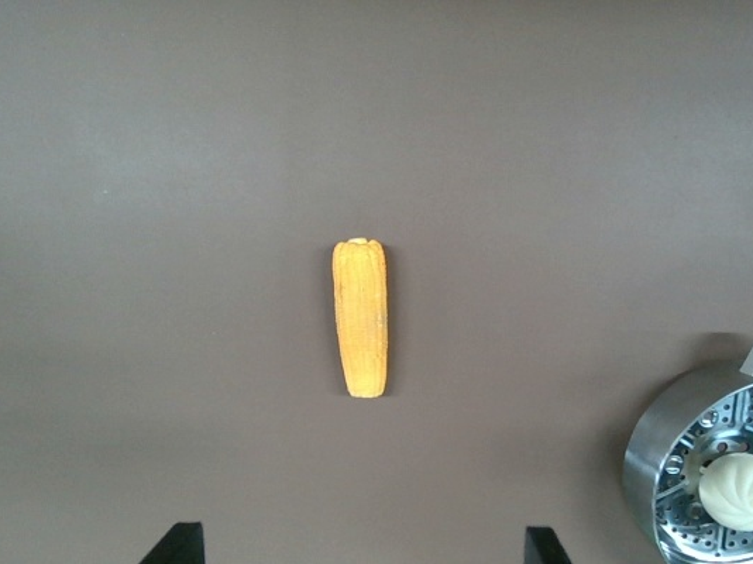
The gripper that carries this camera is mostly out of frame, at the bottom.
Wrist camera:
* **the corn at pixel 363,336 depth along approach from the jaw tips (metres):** 0.37
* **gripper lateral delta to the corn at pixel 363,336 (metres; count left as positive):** 0.03
